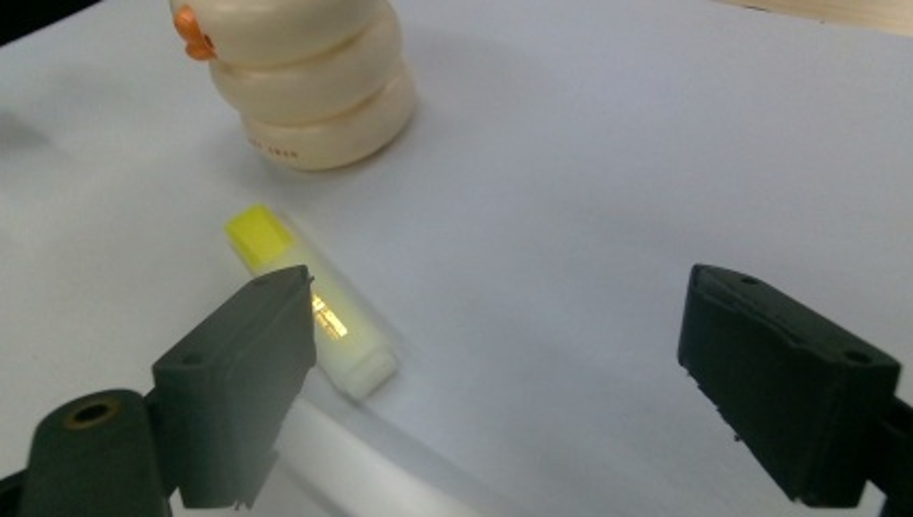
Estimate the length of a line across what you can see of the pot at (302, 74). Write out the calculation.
Physical size ≈ 9.9 cm
Edge pixels: (216, 85), (412, 85)
Size in pixels = 412 - 216 = 196 px
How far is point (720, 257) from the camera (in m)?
0.193
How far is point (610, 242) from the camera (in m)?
0.206
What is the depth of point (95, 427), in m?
0.058
